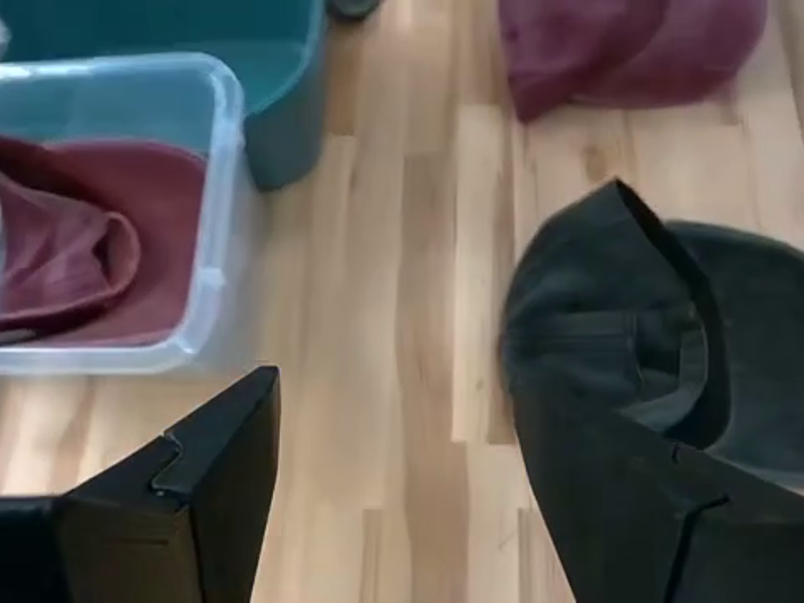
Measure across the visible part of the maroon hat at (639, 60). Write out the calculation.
True span ≈ 18.7 cm
Edges: (506, 60), (744, 60)
Span in pixels = 744 - 506 = 238 px
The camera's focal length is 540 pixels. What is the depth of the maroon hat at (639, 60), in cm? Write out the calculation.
Depth = focal length · true span / span in pixels = 540 · 18.7 / 238 = 42.4 cm
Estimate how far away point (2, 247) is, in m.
0.437
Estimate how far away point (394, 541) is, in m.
0.360
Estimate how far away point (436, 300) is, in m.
0.412
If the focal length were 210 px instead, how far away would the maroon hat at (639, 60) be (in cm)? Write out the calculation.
Depth = focal length · true span / span in pixels = 210 · 18.7 / 238 = 16.5 cm
